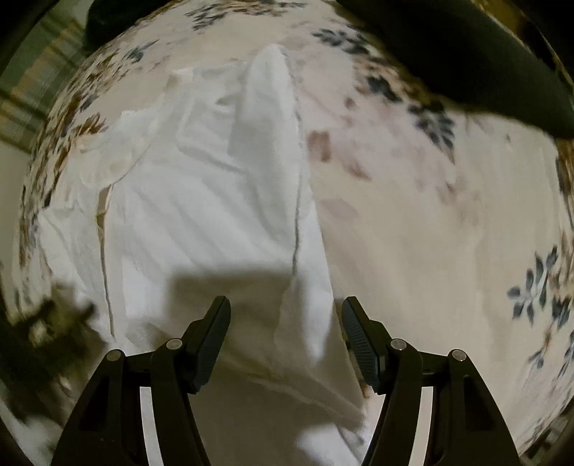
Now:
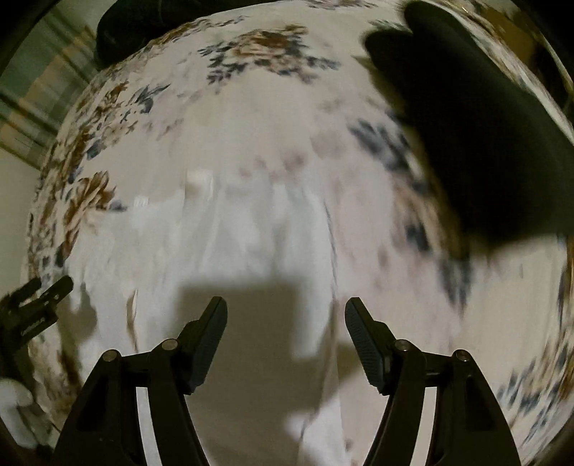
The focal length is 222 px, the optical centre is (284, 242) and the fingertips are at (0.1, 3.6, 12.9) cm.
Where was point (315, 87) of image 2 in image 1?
[284, 17]
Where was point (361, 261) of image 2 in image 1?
[327, 103]
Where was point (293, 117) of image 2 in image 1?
[265, 33]
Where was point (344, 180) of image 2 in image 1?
[307, 58]
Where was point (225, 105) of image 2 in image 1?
[207, 39]
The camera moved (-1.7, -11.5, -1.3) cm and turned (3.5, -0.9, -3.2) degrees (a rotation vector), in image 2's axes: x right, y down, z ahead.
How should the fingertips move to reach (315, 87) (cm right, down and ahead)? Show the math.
Match in image 1: (284, 17)
Lens distortion: too large to triangulate
Depth by eye ≈ 21.6 cm
Right of the camera ≈ 3.8 cm
Down from the camera ≈ -18.6 cm
Offset = (right, down, depth) − fingertips = (3.8, -18.6, 21.6) − (0.1, 3.6, 12.9) = (3.7, -22.2, 8.7) cm
If I closed now, would that point be between the fingertips? no
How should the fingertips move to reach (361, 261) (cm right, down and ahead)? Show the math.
Match in image 1: (327, 103)
Lens distortion: too large to triangulate
Depth by eye ≈ 16.9 cm
Right of the camera ≈ 6.2 cm
Down from the camera ≈ 1.5 cm
Offset = (right, down, depth) − fingertips = (6.2, 1.5, 16.9) − (0.1, 3.6, 12.9) = (6.1, -2.1, 4.0) cm
If I closed now, would that point be between the fingertips? no
